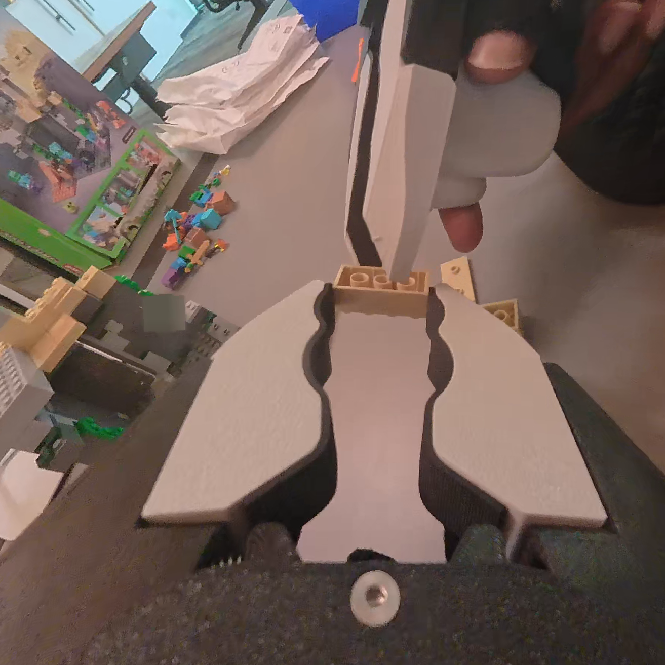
The real-world distance between the tan brick at x=381, y=294 and point x=522, y=450 is approximately 7.6 centimetres.
In this image, the set box at x=33, y=147 is behind point x=585, y=324 by roughly 30.9 centimetres.
The distance from the camera to the tan brick at x=381, y=294 comes out to 13.6 centimetres.
The actual distance between point x=585, y=324 and the set box at x=33, y=147 is close to 56.5 centimetres.
From the lens, point x=522, y=450 is about 7.0 centimetres away.
The z-distance from the camera to point x=595, y=310 is 17.0 centimetres.
The picture puts point x=133, y=186 at a depth of 55.2 centimetres.
